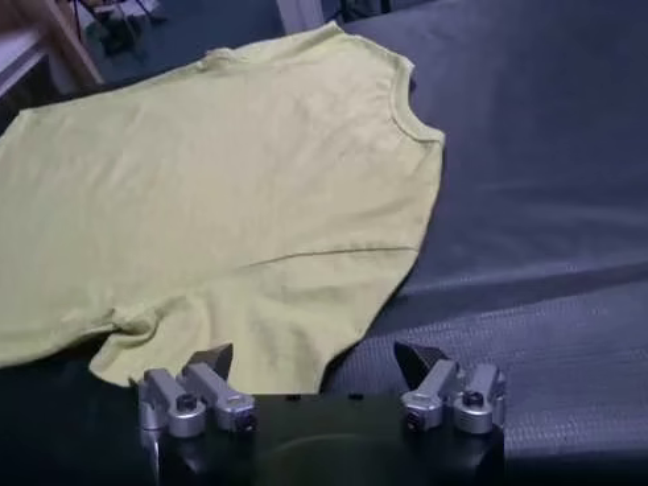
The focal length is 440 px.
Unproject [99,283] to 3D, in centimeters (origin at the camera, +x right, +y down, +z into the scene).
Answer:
(-18.7, 3.3, 34.9)

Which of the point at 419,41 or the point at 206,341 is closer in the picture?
the point at 206,341

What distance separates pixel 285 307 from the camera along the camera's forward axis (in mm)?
290

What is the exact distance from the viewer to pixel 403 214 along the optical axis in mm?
329

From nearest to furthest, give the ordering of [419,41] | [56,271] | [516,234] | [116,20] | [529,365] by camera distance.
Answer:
[529,365]
[516,234]
[56,271]
[419,41]
[116,20]

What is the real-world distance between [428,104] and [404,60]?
8.9cm

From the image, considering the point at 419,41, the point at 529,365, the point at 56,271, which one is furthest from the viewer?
the point at 419,41

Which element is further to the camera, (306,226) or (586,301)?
(306,226)

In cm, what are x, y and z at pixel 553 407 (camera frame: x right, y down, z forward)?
(11.2, 8.1, 21.8)

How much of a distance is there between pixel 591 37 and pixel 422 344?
0.37 metres

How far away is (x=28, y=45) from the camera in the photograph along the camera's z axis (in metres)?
1.11

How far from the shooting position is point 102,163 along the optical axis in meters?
0.48

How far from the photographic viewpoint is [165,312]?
12.23 inches

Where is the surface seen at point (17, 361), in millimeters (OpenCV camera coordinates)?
(-231, 89, 309)

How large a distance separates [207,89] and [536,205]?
419mm

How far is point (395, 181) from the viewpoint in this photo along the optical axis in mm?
356

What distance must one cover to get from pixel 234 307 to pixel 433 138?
222mm

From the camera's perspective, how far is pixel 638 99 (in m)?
0.36

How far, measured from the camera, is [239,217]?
1.205ft

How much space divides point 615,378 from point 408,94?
0.31 metres

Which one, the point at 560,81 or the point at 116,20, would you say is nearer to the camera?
the point at 560,81

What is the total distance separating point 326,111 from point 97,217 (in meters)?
0.25

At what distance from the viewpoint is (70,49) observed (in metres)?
1.19
